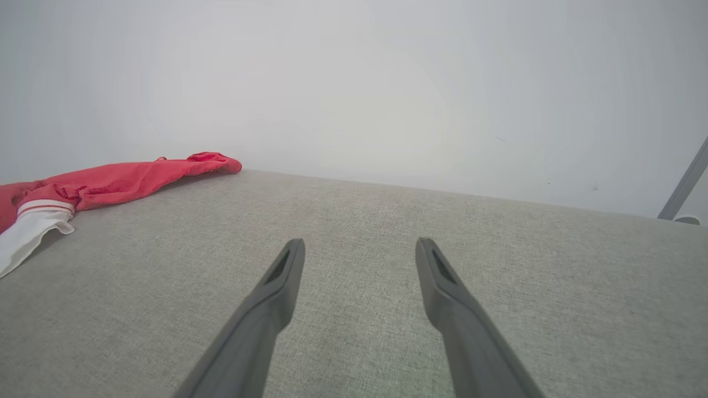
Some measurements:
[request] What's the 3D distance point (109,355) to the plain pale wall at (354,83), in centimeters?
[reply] It comes to 41.5 cm.
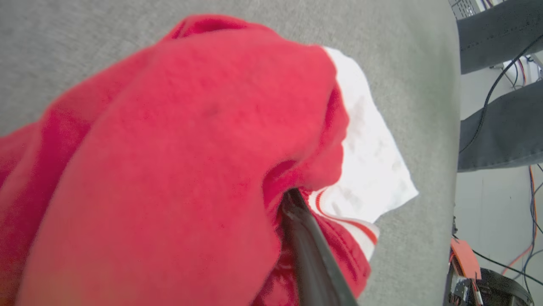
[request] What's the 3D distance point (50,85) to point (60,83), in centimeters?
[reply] It comes to 0.4 cm.
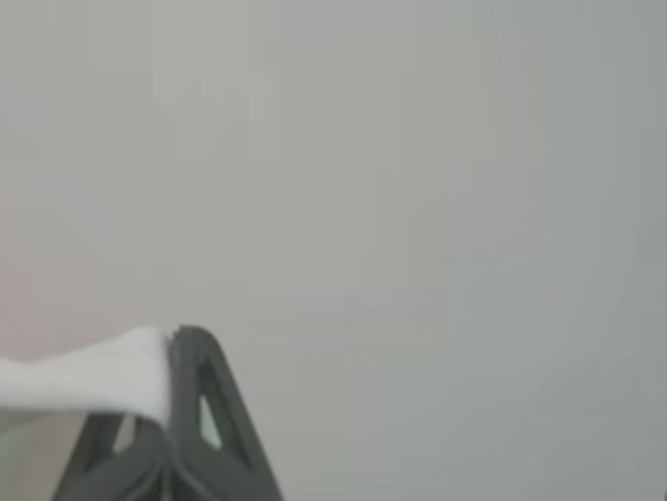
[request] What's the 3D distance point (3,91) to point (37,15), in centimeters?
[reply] It comes to 3.0 cm.
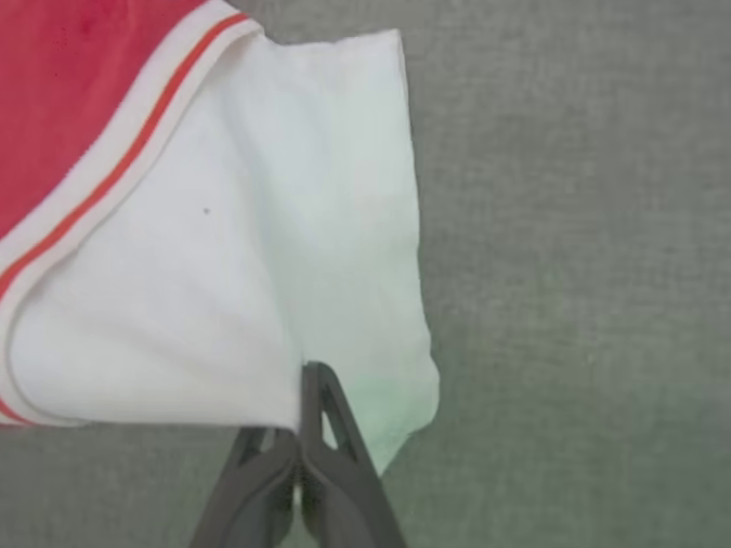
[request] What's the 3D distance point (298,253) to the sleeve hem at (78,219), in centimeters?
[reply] It comes to 5.9 cm.
